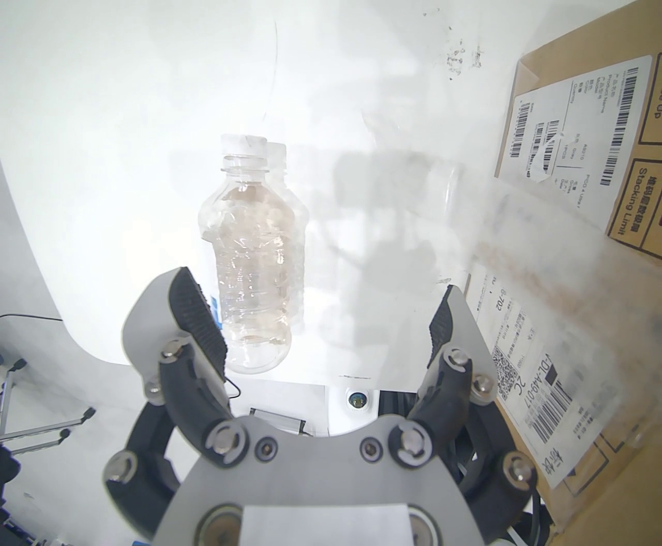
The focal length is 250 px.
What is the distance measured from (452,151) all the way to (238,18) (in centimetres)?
17.7

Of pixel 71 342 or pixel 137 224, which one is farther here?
pixel 71 342

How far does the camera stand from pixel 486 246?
0.19 metres

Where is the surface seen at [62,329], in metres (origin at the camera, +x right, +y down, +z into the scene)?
(-1.239, 0.257, 1.095)

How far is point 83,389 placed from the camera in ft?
4.05

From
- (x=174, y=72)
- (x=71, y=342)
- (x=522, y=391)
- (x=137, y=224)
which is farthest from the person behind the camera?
(x=71, y=342)

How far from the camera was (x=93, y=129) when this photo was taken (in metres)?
0.19

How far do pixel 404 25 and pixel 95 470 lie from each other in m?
2.39

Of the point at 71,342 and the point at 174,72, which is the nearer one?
the point at 174,72

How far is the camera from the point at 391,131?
0.588ft

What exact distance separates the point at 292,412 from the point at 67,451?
1.54 meters

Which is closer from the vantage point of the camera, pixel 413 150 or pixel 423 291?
pixel 413 150

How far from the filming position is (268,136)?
0.19m

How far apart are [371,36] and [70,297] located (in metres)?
0.39

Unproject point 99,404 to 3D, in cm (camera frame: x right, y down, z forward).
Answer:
(-122.5, 70.6, 126.5)

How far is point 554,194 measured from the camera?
126 millimetres

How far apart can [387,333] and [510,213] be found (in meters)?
0.15

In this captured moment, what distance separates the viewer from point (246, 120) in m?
0.18

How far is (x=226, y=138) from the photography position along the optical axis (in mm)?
189

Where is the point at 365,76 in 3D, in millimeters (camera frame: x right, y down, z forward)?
(30, -138, 166)

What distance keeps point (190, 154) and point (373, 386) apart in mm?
301

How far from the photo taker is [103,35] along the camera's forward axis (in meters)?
0.16

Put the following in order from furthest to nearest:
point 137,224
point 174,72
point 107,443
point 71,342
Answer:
point 107,443, point 71,342, point 137,224, point 174,72
